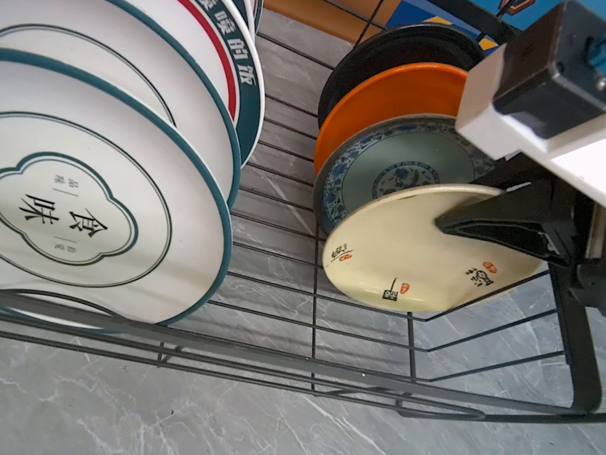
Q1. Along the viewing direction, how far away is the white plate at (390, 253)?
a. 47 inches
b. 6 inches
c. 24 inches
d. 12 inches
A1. d

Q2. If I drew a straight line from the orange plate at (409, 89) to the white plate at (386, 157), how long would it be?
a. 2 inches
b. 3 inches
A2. a

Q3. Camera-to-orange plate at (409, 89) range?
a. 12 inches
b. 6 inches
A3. a

